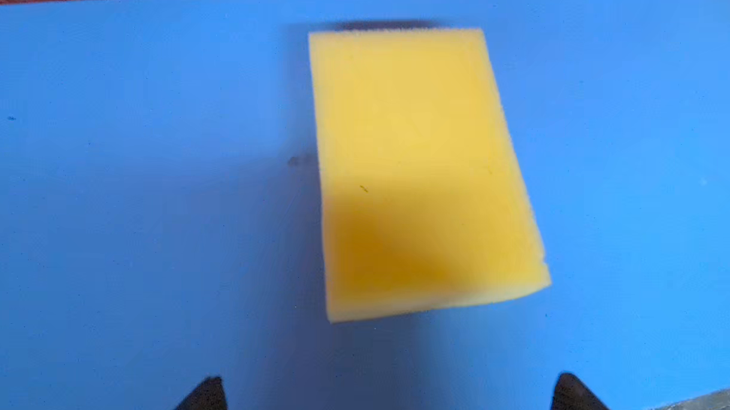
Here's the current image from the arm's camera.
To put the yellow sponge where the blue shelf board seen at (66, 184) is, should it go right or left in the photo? left
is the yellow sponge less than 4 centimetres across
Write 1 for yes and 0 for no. 0
